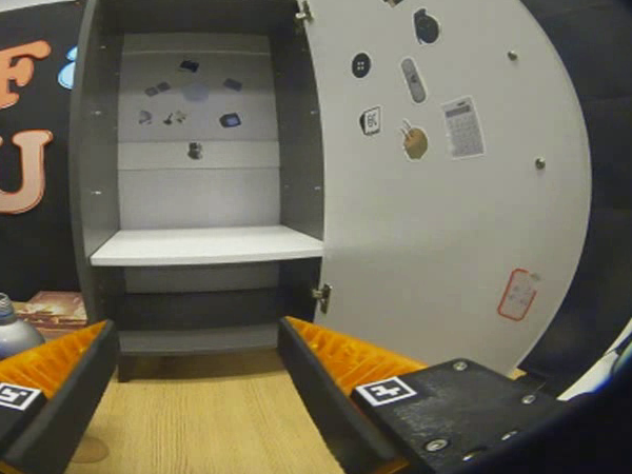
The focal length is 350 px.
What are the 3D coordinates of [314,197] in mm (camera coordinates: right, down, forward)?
(-2, -80, 610)

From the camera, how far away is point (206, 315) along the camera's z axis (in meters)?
0.746

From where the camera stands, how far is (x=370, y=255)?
0.438 meters

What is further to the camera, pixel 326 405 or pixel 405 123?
pixel 405 123

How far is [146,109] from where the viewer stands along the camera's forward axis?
0.653 metres

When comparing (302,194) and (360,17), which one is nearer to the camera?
(360,17)

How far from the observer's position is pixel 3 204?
0.666 meters

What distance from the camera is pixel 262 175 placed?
0.804 m

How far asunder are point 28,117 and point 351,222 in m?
0.953

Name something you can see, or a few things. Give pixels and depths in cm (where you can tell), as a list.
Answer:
- cabinet [197,244]
- bottle [4,331]
- door [445,208]: 30.2 cm

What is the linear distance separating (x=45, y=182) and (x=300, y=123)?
2.470ft

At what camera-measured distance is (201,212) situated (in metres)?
0.762

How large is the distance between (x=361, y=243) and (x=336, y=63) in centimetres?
29.2

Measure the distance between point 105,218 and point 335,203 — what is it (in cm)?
42.4

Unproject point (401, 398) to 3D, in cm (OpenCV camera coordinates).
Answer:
(2.9, 5.1, 8.4)

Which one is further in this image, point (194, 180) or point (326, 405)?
point (194, 180)

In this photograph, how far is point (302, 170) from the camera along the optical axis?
651 millimetres

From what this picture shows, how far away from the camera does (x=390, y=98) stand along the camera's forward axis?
346 millimetres
